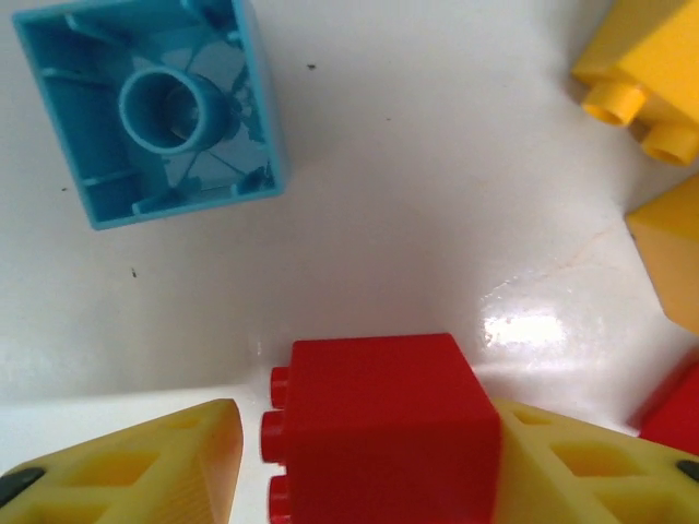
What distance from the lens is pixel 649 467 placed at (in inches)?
2.45

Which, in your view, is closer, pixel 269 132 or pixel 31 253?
pixel 269 132

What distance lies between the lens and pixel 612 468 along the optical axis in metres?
0.07

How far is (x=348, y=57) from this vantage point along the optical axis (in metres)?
0.08

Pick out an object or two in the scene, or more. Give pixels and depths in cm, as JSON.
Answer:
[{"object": "red lego", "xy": [377, 419], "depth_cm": 7.4}, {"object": "upturned blue lego", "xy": [154, 104], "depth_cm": 7.4}]

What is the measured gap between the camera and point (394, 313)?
0.334ft

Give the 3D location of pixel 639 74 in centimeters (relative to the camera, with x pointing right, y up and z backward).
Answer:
(5.0, 3.2, -7.3)

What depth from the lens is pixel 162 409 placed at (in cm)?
10.7

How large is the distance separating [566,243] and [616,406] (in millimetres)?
51

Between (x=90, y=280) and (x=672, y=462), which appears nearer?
(x=672, y=462)

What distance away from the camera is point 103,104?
7.5 cm

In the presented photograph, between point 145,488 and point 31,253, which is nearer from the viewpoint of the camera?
point 145,488

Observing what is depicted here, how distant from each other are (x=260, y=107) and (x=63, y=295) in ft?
0.22

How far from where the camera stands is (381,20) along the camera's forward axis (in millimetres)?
82

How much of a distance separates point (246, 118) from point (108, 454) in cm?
6.5

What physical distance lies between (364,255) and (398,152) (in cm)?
2.4

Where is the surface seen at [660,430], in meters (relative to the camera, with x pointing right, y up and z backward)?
(0.079, -0.043, -0.108)

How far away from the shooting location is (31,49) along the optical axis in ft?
0.20
